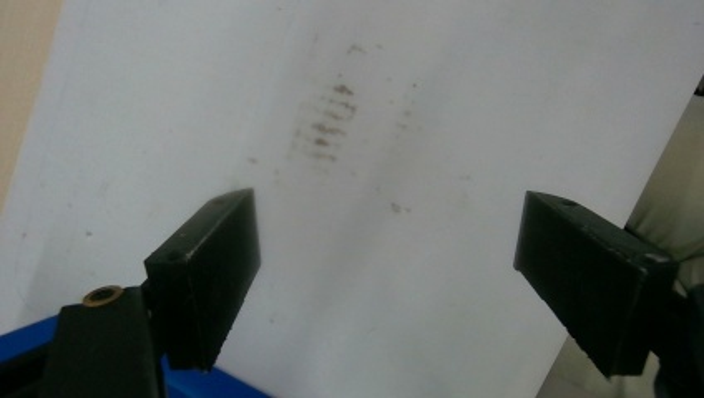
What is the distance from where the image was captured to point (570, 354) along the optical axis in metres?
0.388

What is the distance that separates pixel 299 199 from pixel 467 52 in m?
0.176

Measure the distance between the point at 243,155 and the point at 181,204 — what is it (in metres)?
0.072

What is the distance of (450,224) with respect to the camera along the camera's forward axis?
0.286m

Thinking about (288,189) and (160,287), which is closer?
(160,287)

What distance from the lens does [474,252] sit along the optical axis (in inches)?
11.20

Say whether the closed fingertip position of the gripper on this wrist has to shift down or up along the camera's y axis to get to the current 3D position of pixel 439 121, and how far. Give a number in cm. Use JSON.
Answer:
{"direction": "up", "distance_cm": 6.8}

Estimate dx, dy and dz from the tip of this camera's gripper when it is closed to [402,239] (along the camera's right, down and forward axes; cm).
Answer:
(3.1, 2.5, 17.8)

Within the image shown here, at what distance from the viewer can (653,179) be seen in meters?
0.383

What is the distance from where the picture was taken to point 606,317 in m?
0.072

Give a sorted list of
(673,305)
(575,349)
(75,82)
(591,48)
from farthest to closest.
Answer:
(575,349) > (75,82) > (591,48) > (673,305)

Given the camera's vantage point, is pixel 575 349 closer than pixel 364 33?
No

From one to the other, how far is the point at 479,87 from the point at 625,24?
0.110 m

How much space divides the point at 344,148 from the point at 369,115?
1.30 inches

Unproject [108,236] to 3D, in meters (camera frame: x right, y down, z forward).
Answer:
(-0.223, 0.034, 0.328)

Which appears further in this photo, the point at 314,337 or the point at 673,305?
the point at 314,337

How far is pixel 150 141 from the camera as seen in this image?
1.038ft

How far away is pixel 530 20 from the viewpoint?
268 millimetres

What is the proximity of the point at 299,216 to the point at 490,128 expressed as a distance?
0.549 feet

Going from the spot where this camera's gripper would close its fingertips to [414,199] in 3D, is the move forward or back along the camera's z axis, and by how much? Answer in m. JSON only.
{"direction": "forward", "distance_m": 0.175}

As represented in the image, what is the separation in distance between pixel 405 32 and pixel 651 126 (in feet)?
0.638

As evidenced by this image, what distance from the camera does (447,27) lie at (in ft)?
0.905

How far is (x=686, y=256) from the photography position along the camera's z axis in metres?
0.412

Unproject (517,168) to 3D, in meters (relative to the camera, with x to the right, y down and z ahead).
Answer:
(0.126, -0.024, 0.276)

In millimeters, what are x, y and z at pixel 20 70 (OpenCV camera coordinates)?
(-303, -118, 328)

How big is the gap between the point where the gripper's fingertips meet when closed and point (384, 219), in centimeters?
18.0

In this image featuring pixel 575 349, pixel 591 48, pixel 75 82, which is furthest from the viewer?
pixel 575 349
